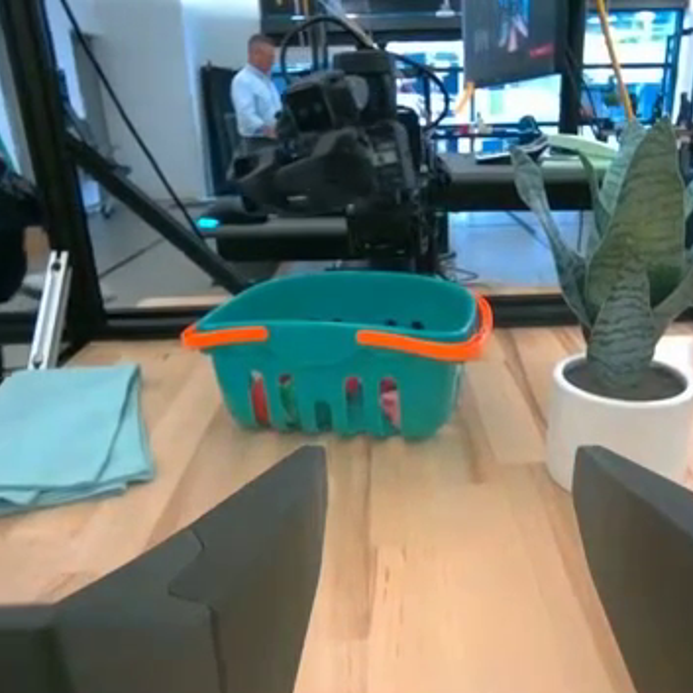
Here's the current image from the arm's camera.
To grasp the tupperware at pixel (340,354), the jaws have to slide left.
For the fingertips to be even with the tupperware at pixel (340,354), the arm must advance 34.1 cm.
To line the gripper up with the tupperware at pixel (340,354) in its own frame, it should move 5.5 cm left and 10.6 cm down.
